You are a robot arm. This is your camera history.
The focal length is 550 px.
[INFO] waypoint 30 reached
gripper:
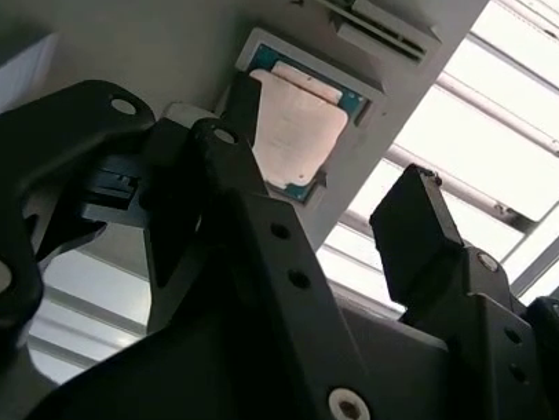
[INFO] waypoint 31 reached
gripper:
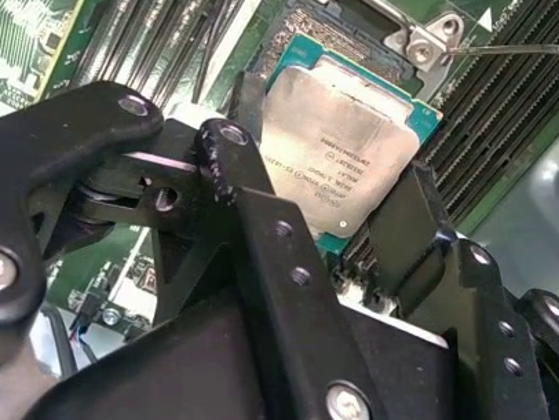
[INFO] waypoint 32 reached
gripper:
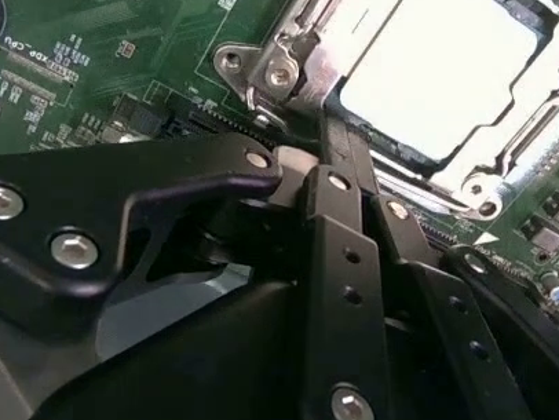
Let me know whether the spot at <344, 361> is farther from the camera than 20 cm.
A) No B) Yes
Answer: A
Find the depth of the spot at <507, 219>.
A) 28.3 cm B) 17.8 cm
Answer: B
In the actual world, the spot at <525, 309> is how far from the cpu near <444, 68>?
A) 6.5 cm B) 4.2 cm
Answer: A
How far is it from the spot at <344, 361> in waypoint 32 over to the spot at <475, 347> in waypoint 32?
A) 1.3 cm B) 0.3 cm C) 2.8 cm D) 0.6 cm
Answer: C
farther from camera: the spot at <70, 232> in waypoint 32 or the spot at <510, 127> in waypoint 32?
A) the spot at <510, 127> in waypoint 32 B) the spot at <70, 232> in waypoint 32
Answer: A
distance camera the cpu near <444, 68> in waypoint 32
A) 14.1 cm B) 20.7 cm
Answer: A
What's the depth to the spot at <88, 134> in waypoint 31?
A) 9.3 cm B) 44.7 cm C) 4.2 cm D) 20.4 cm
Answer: A
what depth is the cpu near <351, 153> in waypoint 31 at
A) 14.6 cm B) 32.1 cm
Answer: A
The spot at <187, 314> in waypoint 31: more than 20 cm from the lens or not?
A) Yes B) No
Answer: B
